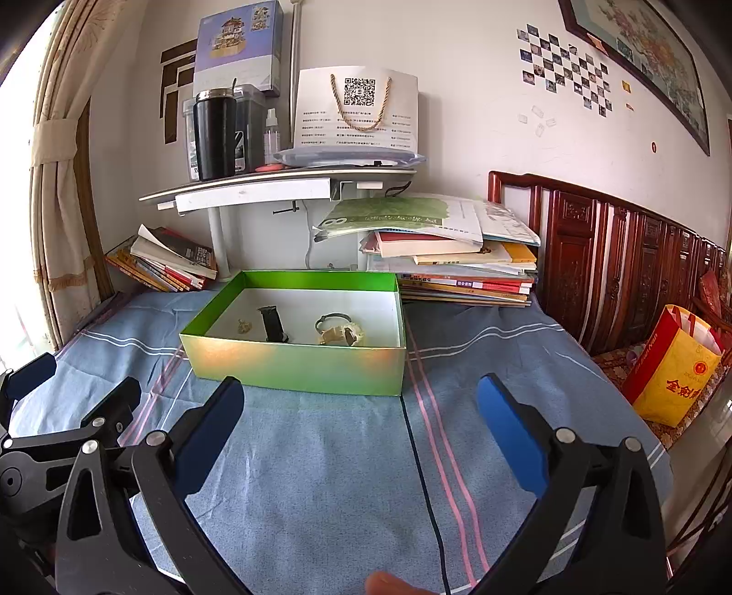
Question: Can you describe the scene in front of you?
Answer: I'm facing a table covered with a blue striped cloth, with an open box holding a few small items near the middle. Behind it are stacks of books and papers and a raised white shelf with a black tumbler and a paper bag on it. A curtained window is on the left, and a carved bench with a red and yellow bag is on the right.

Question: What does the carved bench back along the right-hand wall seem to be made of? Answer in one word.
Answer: Wood

Question: Between the green open box at (298, 366) and the spot at pixel (356, 336), what's the distance? Reply in plain English.
Answer: About 9.3 cm, straight-line.

Question: How much more depth does the spot at pixel (356, 336) have than the spot at pixel (427, 417)? Reply in plain English.
Answer: It's 8.1 cm farther away.

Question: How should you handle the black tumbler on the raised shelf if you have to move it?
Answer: Grip it firmly around its body and keep it upright in case there is liquid inside.

Question: The spot at (244, 326) and the green open box at (298, 366): which one is nearer to the camera? Reply in plain English.
Answer: The green open box is closer.

